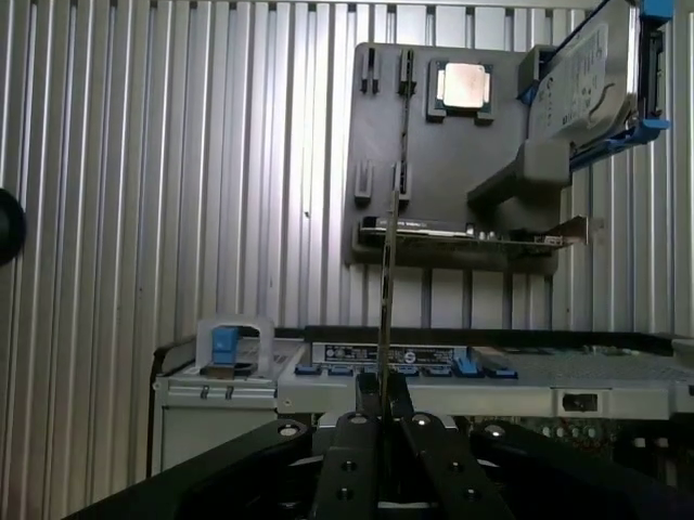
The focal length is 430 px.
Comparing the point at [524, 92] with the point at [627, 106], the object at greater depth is the point at [524, 92].
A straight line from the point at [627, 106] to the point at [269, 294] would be 317 millimeters long.
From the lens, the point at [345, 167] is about 418 millimeters away.
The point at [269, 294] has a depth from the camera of 411 millimeters.
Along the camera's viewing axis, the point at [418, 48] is 415 millimeters out.
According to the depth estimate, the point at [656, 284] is 412 millimeters from the camera.
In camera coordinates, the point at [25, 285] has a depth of 409 millimeters.
